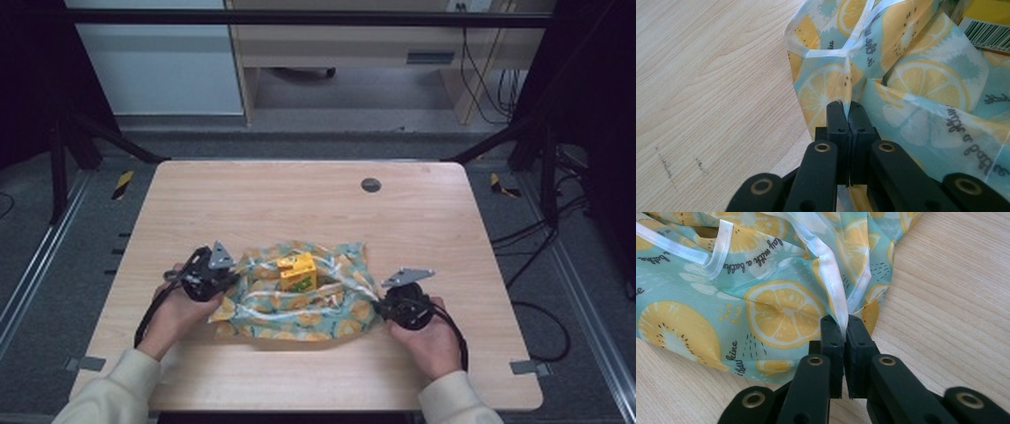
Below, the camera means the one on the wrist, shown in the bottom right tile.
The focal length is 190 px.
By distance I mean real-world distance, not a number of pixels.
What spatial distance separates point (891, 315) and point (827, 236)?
0.222 feet

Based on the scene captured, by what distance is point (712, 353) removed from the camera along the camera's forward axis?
96 mm

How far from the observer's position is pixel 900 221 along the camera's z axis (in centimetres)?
13.8

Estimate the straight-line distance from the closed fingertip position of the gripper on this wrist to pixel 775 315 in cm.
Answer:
3.9

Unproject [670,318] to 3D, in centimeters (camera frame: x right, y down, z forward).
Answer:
(-7.9, 0.0, 9.9)

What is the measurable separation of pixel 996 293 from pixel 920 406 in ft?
0.448

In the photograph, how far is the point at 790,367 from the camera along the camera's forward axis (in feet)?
0.324

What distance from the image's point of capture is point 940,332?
4.94 inches

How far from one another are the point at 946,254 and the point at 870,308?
89 mm

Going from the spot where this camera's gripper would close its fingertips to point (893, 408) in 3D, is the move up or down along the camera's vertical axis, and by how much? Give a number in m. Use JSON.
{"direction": "down", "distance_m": 0.018}

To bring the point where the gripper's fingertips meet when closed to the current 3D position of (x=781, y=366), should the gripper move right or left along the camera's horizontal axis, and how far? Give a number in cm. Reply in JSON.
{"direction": "left", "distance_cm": 3.0}

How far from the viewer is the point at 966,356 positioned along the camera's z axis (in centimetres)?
11.9

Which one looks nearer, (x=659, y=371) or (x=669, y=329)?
(x=669, y=329)

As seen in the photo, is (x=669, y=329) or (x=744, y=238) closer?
(x=669, y=329)

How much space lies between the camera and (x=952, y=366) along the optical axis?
0.117 metres

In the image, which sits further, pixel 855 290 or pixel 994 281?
pixel 994 281

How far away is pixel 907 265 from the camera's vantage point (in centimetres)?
14.7

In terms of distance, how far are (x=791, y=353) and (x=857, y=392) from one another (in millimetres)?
43

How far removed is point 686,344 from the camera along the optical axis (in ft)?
0.319

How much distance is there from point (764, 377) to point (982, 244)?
18.7 cm

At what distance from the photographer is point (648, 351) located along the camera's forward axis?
12.9cm

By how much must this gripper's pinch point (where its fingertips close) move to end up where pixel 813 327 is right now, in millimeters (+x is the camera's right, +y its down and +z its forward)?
(-14, 0, 2)

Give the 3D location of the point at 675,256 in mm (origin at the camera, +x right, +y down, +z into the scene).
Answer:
(-102, -42, 132)

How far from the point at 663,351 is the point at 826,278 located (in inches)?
4.77

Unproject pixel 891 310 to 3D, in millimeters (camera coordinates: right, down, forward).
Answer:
(48, -5, 133)
